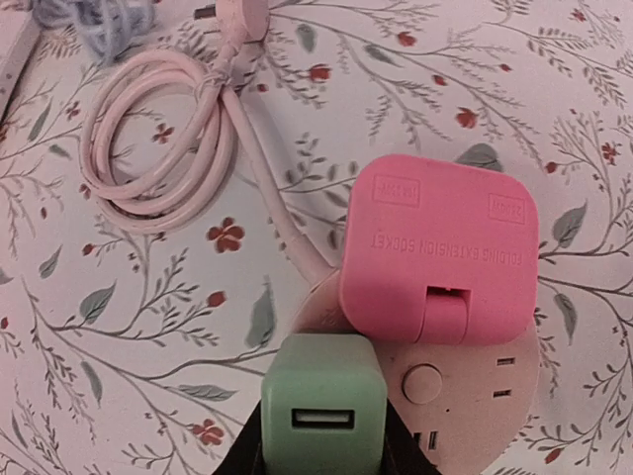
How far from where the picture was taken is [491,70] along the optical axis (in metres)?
0.15

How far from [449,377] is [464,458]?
38mm

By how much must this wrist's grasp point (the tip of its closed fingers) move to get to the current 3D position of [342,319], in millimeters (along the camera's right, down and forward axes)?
(7, -26, 13)

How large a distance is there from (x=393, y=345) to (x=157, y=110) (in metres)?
0.17

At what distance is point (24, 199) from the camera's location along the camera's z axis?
16.5cm

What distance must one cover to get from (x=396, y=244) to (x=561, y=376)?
0.12m

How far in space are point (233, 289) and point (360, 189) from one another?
78 mm

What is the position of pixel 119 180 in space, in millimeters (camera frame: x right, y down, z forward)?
(-107, -30, 159)

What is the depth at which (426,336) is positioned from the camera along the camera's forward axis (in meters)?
0.09

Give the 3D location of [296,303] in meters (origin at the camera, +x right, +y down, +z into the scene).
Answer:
(-0.009, 0.029, 0.143)

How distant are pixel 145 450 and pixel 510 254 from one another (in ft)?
0.62

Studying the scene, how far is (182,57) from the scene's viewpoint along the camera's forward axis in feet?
0.48

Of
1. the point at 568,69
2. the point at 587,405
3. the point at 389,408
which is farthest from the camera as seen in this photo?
the point at 568,69

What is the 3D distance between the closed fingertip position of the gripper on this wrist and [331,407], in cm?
3.7

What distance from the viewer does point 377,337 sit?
96mm

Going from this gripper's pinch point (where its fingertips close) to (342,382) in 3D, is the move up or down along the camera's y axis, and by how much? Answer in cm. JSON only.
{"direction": "up", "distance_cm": 2.4}

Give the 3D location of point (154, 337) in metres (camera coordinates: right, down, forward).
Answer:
(-0.079, 0.049, 0.146)

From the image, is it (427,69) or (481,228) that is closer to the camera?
(481,228)

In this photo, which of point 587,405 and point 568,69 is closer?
point 587,405

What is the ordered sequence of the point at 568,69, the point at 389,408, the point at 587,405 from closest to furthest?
the point at 389,408
the point at 587,405
the point at 568,69

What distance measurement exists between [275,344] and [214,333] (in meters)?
0.03

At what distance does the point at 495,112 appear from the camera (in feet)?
0.49

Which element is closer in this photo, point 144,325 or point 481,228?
point 481,228

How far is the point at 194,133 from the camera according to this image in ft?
0.47

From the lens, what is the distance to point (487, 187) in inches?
3.83

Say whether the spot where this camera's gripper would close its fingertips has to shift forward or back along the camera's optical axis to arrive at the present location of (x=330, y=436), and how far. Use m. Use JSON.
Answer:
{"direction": "back", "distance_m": 0.033}

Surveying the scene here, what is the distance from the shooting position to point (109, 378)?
14.4 centimetres
